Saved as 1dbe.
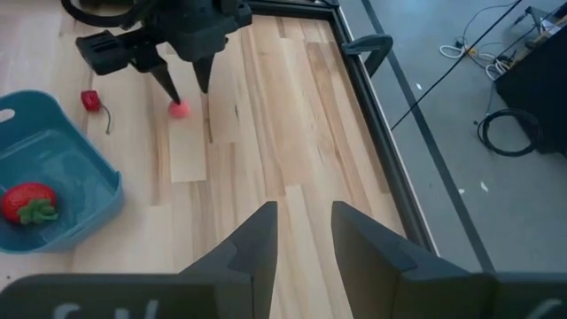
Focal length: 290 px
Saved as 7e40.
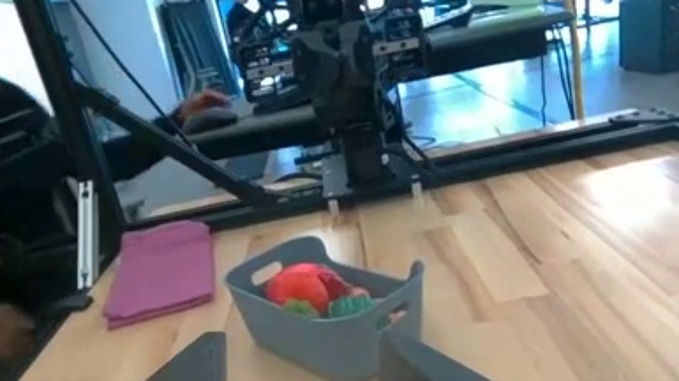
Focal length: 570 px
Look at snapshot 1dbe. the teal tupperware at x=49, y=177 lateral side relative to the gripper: left
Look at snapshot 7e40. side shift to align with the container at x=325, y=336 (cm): 3.5 right
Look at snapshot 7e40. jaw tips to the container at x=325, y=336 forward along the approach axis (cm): 25.1
